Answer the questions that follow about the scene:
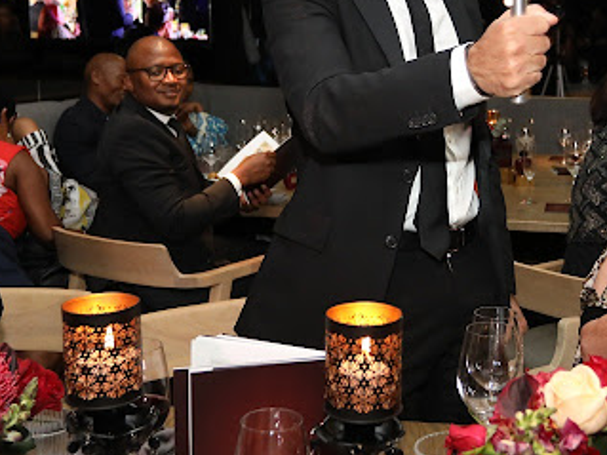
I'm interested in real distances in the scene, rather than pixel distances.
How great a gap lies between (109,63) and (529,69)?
151 inches

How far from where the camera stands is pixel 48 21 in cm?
905

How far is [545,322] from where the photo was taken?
4.09 m

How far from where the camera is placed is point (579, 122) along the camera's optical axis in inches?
236

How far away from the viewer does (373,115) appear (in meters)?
1.60

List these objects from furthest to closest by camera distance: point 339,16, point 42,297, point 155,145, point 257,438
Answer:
point 155,145 > point 42,297 > point 339,16 > point 257,438

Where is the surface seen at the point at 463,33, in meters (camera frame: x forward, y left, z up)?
(2.05, -0.32, 0.39)

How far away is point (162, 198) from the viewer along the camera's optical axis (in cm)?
375

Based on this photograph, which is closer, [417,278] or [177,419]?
[177,419]

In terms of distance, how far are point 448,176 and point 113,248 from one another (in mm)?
1926

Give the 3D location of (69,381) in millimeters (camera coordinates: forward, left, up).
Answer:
(1343, 289, -190)

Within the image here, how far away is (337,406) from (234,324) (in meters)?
0.98

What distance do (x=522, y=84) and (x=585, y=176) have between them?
7.33 ft

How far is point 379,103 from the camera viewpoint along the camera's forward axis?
5.20 ft

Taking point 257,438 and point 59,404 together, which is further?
point 59,404

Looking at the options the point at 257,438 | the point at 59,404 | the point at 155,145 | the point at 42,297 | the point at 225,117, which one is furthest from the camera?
the point at 225,117

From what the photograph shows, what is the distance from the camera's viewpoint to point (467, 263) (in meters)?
2.02

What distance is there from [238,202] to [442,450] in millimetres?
2481

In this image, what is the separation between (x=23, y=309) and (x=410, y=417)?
96 centimetres

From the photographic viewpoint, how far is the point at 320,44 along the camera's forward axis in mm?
1792

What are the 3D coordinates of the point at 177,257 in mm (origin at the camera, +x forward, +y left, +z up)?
(3896, 457, -109)

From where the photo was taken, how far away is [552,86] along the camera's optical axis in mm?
8387

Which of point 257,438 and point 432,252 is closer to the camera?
point 257,438
